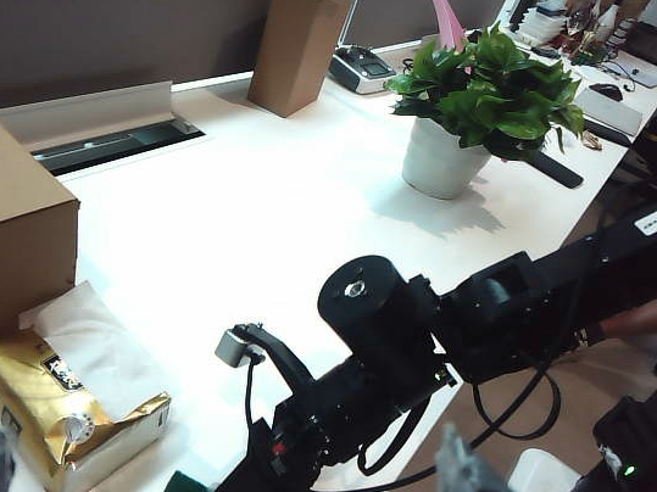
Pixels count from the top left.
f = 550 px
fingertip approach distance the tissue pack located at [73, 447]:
213 mm
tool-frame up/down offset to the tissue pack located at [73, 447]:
down by 258 mm
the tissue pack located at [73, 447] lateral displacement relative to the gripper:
left by 142 mm
